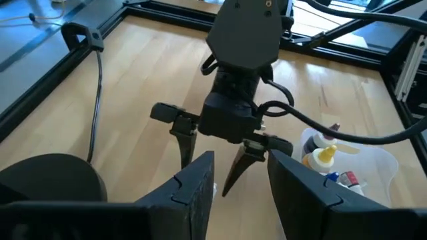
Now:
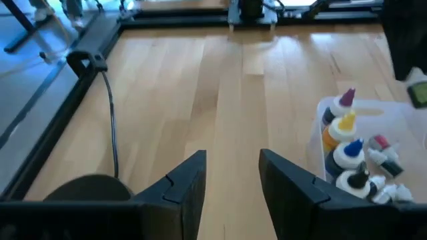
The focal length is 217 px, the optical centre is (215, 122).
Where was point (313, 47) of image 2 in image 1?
[307, 77]
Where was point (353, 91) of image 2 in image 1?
[338, 126]
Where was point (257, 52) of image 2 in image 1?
hidden
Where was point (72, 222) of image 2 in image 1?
on the gripper
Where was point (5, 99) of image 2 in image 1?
out of view
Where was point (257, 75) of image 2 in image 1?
hidden
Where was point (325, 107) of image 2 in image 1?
[309, 135]
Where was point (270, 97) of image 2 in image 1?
hidden
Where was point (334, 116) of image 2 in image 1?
[316, 146]
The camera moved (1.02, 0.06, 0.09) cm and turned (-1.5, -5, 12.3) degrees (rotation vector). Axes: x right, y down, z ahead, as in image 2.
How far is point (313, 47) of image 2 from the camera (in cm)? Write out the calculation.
In image 1: (307, 77)
Lens distortion: small
Corrected for the turn = (307, 77) rotated by (1.5, 5, -12.3) degrees = (318, 48)
Shift in x = 318 − 313 = 5 px, too small to triangulate
Estimated depth ≈ 50.0 cm
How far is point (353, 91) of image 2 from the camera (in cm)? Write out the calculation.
In image 1: (338, 126)
Lens distortion: small
Corrected for the turn = (338, 126) rotated by (1.5, 5, -12.3) degrees = (362, 91)
Shift in x = 362 − 353 = 9 px, too small to triangulate
Estimated depth ≈ 25.4 cm
